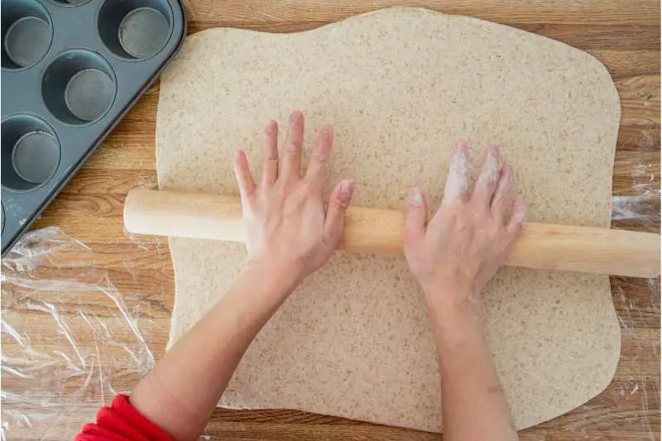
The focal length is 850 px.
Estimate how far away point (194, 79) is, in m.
0.844
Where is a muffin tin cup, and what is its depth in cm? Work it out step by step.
Position in the image: (79, 87)
Edge pixels: (53, 115), (103, 59)
Apparent size = √((103 - 53)² + (115 - 59)²) = 75 px
Real size ≈ 7.4 cm
Distance = focal length × real size / apparent size = 850 × 7.4 / 75 = 83.9 cm
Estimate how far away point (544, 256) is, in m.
0.754
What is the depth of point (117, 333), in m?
0.832
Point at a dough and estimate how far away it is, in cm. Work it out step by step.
Position in the image: (391, 154)
Edge pixels: (176, 61), (620, 339)
Apparent size = √((620 - 176)² + (339 - 61)²) = 524 px
Real size ≈ 49.9 cm
Distance = focal length × real size / apparent size = 850 × 49.9 / 524 = 80.9 cm
